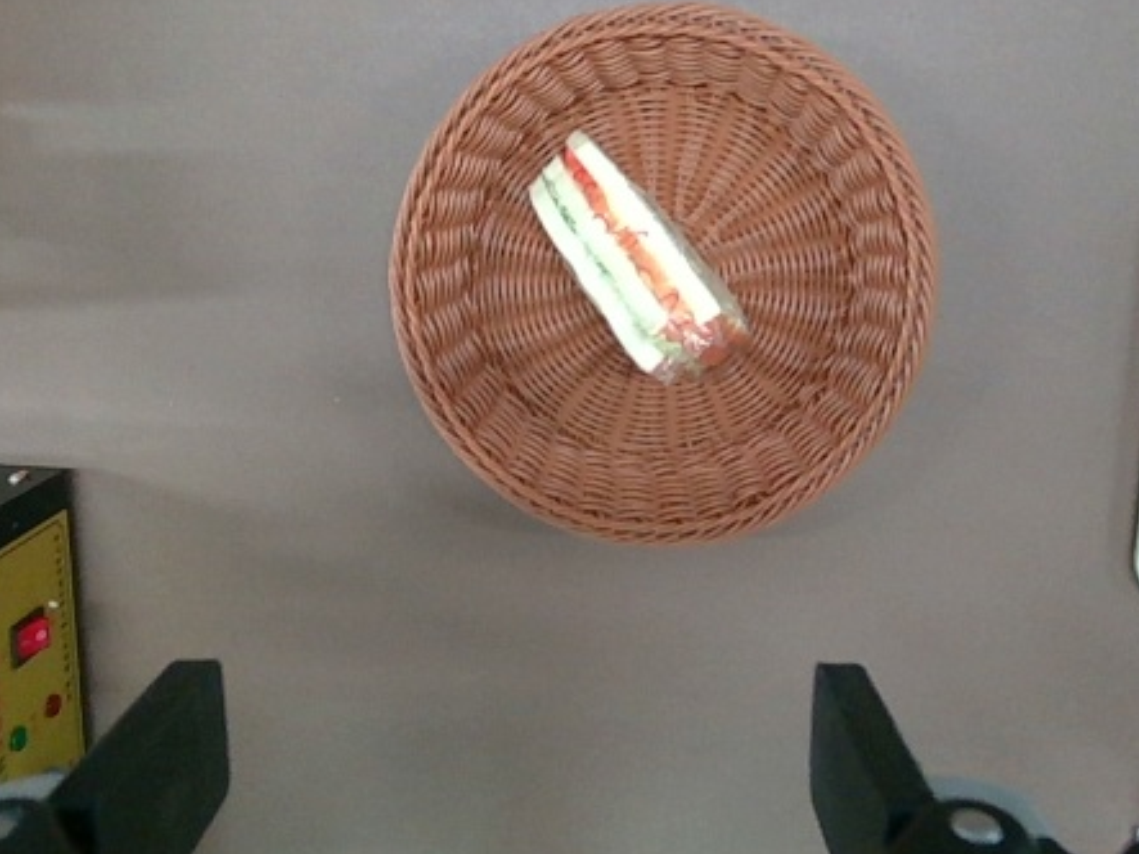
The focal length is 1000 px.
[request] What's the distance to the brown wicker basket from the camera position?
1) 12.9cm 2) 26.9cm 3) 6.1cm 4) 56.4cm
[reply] 4) 56.4cm
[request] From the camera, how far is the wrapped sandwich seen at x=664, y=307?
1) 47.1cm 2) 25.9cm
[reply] 1) 47.1cm
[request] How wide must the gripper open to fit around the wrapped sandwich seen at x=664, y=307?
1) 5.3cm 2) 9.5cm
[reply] 1) 5.3cm
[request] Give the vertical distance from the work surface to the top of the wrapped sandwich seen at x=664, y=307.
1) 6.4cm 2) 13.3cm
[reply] 2) 13.3cm
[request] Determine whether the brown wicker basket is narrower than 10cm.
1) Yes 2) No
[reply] 2) No
